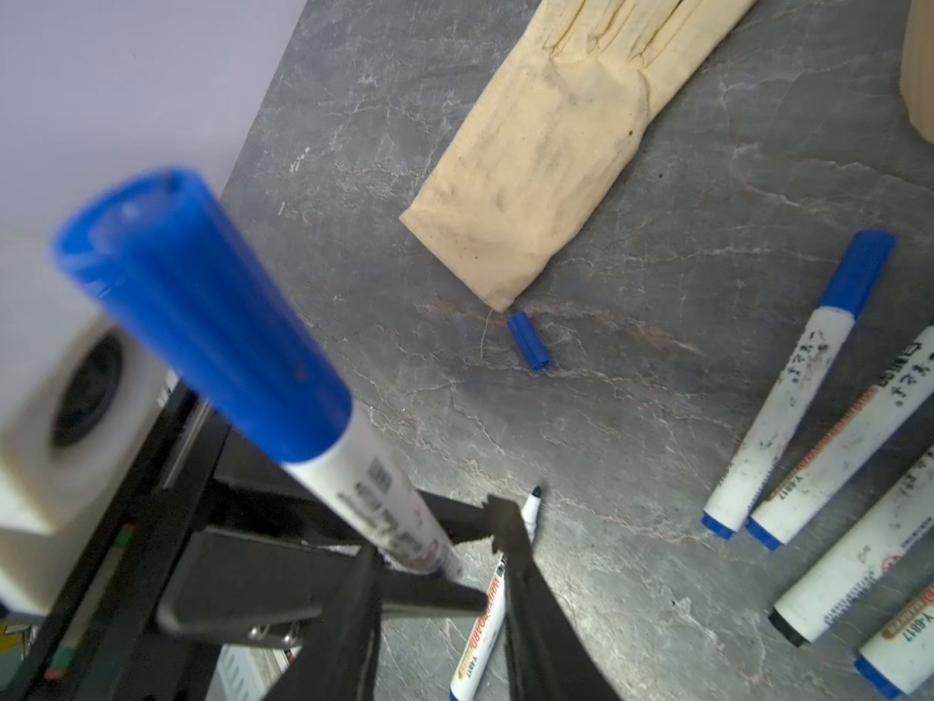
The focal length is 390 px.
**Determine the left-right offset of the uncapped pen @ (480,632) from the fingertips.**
Right: 2.3cm.

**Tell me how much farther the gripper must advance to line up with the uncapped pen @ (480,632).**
6.6cm.

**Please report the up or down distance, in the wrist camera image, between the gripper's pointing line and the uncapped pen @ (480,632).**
Down: 15.0cm.

